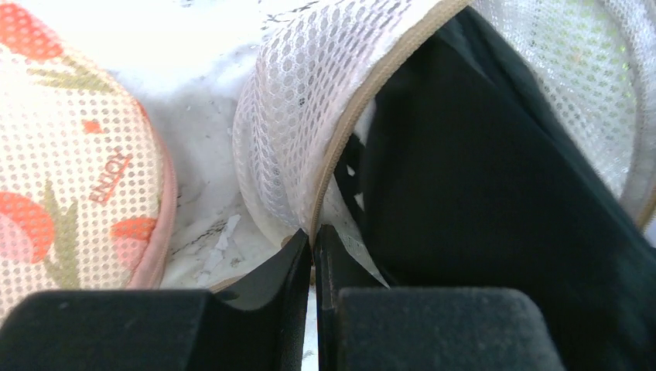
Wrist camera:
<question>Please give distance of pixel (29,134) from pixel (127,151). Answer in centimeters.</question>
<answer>3.0</answer>
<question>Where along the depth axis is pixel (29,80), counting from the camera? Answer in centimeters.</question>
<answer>11.2</answer>
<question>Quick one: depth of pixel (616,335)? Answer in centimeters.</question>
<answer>7.7</answer>
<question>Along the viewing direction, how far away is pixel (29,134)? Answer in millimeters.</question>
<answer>116</answer>
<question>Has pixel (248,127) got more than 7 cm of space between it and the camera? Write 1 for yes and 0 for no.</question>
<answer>1</answer>
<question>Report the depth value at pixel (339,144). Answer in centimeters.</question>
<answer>11.0</answer>
